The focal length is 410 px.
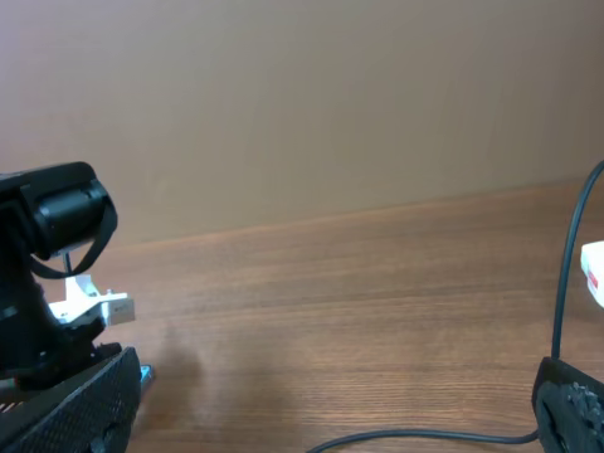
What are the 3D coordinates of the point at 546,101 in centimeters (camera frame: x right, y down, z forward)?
(32.4, -16.6, 51.1)

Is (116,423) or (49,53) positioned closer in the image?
(116,423)

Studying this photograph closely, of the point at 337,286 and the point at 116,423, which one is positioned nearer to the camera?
the point at 116,423

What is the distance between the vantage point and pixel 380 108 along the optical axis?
0.568 metres

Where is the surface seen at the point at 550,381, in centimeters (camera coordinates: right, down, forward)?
(5.4, 3.4, 8.4)

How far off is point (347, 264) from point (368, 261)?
25mm

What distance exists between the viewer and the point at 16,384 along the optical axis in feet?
0.972

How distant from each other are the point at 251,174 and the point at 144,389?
0.363 meters

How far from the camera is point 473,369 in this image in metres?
0.308

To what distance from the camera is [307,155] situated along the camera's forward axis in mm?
626

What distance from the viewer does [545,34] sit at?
47.8 cm

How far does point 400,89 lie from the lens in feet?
1.804

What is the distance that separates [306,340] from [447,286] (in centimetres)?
15.3

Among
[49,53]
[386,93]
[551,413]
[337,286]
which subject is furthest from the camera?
[49,53]

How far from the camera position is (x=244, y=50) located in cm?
57.7

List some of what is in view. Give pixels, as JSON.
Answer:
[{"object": "cable", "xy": [443, 437]}]

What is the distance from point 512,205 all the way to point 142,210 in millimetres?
604

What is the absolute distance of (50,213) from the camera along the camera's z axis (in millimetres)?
311
